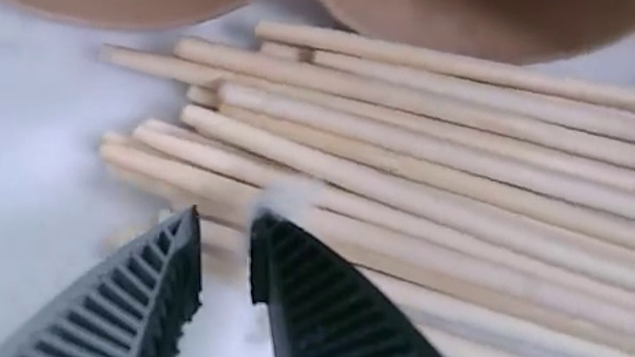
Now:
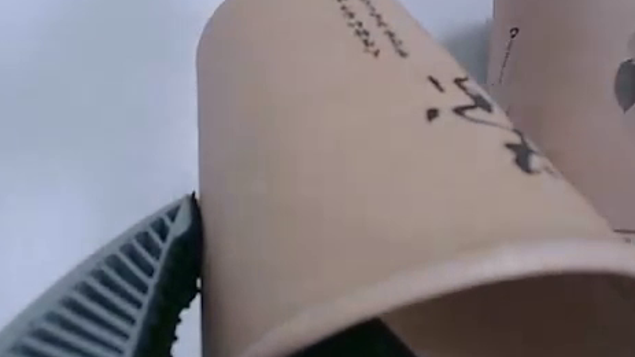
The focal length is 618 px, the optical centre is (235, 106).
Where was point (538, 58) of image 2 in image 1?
out of view
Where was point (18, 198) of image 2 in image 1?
out of view
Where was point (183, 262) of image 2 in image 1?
on the gripper
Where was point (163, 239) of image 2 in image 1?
on the gripper
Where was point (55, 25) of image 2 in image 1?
out of view
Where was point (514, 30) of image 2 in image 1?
out of view
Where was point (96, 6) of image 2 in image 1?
out of view
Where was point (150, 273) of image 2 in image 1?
on the gripper
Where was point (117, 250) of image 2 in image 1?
on the gripper
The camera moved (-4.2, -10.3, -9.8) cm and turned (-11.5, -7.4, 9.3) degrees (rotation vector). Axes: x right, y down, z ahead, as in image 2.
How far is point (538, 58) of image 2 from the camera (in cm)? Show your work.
In image 1: out of view, so can't triangulate
Depth by eye ≈ 19.4 cm
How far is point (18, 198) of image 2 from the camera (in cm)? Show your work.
In image 1: out of view, so can't triangulate
Depth by eye ≈ 26.6 cm
